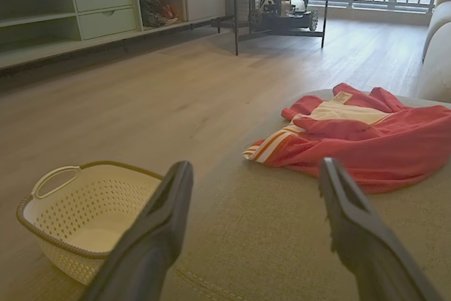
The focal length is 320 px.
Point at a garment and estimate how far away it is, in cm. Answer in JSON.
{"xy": [390, 139], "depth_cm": 31.9}
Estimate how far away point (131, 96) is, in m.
1.607
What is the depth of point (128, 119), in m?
1.388
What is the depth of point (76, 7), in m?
1.781
